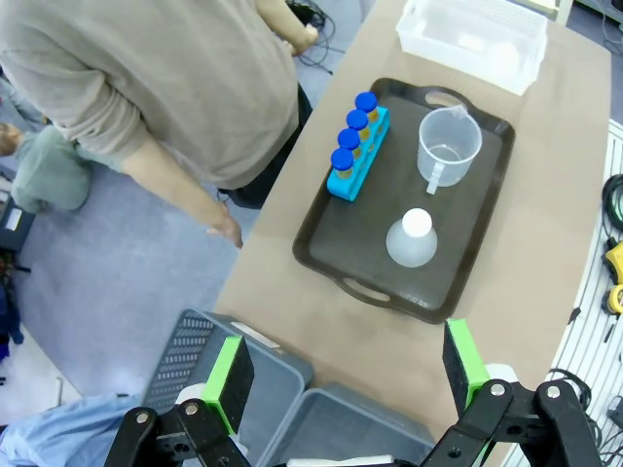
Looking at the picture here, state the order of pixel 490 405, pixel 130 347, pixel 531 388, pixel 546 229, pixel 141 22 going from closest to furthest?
pixel 490 405, pixel 141 22, pixel 531 388, pixel 546 229, pixel 130 347

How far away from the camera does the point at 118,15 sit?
0.331 metres

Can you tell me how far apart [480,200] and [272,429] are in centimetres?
54.2

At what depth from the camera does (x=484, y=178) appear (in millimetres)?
574

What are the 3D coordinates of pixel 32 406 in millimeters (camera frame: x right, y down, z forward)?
(-2090, 1238, 1797)

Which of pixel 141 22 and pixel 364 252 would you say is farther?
pixel 364 252

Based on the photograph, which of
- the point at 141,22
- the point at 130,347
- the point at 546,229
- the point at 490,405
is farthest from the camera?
the point at 130,347

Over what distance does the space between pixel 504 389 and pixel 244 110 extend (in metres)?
0.608

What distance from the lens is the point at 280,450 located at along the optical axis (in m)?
0.496

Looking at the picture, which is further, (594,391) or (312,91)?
(312,91)

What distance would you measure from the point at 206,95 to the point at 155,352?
61.02 inches

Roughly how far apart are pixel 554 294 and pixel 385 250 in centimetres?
31.6

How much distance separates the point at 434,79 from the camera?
25.06 inches

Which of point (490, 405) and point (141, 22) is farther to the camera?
point (141, 22)

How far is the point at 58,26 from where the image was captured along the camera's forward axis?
0.947ft

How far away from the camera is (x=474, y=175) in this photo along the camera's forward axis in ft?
1.900

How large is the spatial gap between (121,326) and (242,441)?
1.514 m

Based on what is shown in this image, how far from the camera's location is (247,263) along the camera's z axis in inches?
25.26

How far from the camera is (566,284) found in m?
0.509

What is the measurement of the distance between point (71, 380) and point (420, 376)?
2.215m

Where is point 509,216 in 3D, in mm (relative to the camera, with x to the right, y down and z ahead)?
(342, -40, 556)

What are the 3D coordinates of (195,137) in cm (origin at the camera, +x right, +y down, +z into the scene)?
(-20.9, -17.9, 58.1)

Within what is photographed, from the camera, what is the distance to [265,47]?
0.567 m
